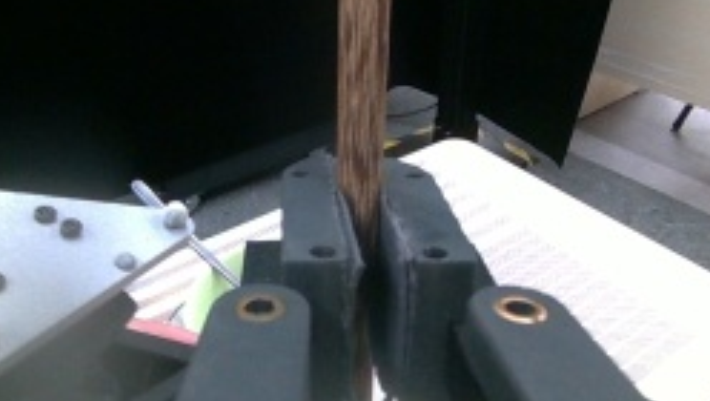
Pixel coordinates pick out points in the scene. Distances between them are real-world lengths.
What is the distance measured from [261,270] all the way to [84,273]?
0.174 ft

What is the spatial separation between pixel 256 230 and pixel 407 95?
1430mm

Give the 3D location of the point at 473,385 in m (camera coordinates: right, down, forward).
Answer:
(0.014, 0.021, 0.075)

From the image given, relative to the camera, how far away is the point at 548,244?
1.762 ft

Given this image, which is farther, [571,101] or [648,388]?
[571,101]

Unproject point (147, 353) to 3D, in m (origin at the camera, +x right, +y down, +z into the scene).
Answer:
(-0.058, 0.043, 0.171)

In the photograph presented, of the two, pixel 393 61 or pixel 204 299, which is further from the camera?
pixel 393 61

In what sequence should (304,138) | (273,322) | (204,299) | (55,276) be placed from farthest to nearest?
(304,138)
(204,299)
(55,276)
(273,322)

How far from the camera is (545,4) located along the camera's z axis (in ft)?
4.686

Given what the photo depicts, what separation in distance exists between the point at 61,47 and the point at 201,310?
1.041 meters

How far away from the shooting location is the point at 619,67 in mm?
1720

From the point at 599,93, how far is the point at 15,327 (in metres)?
2.142

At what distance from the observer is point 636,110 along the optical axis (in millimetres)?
2092

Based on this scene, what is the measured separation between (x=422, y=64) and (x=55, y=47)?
1.016 meters

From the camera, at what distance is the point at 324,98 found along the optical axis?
173.9cm

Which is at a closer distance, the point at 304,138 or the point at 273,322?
the point at 273,322

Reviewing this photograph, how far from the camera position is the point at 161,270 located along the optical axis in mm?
513

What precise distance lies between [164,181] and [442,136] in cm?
79.1

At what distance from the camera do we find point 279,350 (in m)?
0.064

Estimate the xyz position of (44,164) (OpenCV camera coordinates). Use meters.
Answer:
(-0.687, -0.079, 1.314)

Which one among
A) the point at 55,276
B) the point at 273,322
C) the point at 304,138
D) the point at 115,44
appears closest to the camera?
the point at 273,322

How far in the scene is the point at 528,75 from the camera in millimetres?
1551

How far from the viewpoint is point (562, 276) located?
19.87 inches
